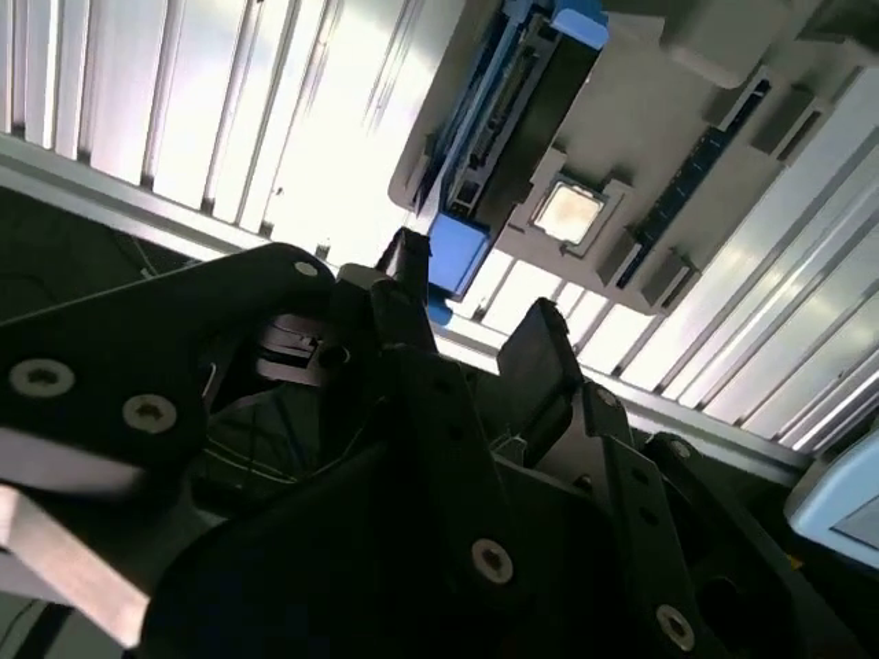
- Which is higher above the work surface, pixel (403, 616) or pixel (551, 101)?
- pixel (403, 616)
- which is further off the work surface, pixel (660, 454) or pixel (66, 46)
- pixel (660, 454)
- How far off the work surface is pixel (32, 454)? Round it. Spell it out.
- twelve inches
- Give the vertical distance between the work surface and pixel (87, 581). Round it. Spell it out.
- twelve inches
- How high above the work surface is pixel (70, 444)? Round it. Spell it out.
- twelve inches
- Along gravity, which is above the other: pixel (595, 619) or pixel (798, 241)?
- pixel (595, 619)
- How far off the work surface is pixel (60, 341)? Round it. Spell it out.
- eleven inches
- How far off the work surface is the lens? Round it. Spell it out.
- thirteen inches
